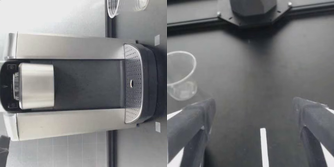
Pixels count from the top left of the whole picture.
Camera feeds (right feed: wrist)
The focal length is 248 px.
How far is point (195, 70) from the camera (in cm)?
56.1
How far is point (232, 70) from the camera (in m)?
0.55
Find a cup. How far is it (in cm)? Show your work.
Location: (174, 76)
Endpoints: (171, 52), (173, 97)
Size in the image = sqrt((173 - 171)**2 + (97 - 52)**2) = 45 px
Real size ~ 9.2 cm
Distance = focal length * real size / size in the image = 248 * 9.2 / 45 = 50.7 cm
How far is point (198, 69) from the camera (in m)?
0.56
